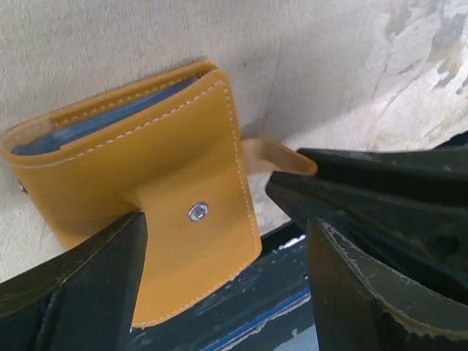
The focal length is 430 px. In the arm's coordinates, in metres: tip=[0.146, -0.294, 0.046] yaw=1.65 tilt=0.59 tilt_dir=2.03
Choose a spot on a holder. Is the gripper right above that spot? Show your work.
Holder: pixel (146, 176)
Spot straight below the gripper: (200, 195)
Gap right in the image ≈ -0.019 m
Gap up in the image ≈ 0.017 m
Image right, in the arm's axes = (cos(yaw), sin(yaw)) = (cos(1.65), sin(1.65)) = (-0.079, 0.997)
Image up, in the arm's axes = (-sin(yaw), cos(yaw)) = (-0.997, -0.079)
Move = gap right × image right + gap up × image up = -0.019 × (-0.079, 0.997) + 0.017 × (-0.997, -0.079) = (-0.015, -0.020) m
New position = tip + move = (0.146, -0.294) + (-0.015, -0.020) = (0.131, -0.314) m
Length of the move = √((-0.015)² + (-0.020)²) = 0.025 m
Lined up (within 0.02 m)? 0.025 ≥ 0.02, so no
